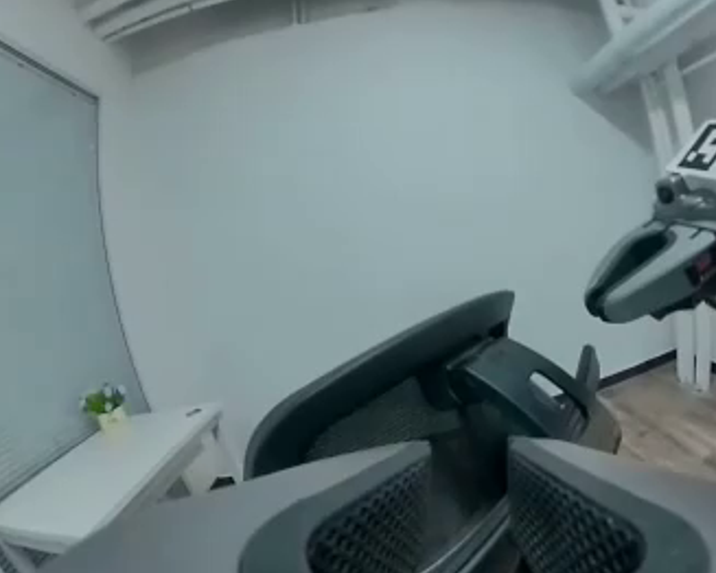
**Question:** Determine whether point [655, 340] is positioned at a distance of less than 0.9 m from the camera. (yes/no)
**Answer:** no

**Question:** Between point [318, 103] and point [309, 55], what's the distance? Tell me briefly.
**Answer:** About 0.32 m apart.

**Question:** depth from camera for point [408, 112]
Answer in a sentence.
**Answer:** I'd estimate 1.66 m.

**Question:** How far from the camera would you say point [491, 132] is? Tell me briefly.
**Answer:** Roughly 1.61 m.

